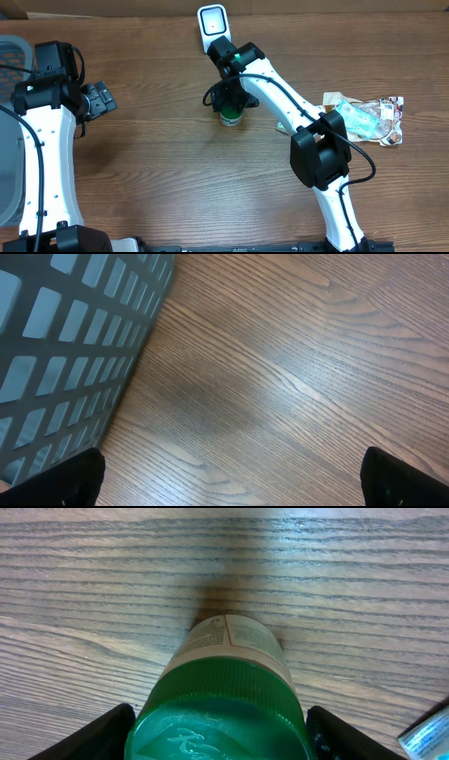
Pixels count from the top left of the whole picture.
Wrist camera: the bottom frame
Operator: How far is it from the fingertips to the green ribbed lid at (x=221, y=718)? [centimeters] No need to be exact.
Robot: 3 cm
